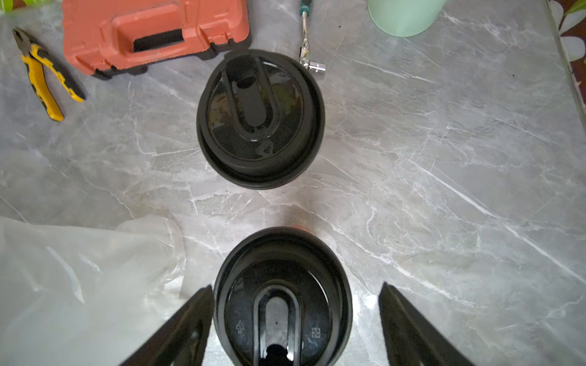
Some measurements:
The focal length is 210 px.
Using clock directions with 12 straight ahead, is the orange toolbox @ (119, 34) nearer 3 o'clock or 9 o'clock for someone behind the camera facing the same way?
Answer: 9 o'clock
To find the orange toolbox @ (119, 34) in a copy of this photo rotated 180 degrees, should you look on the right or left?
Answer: right
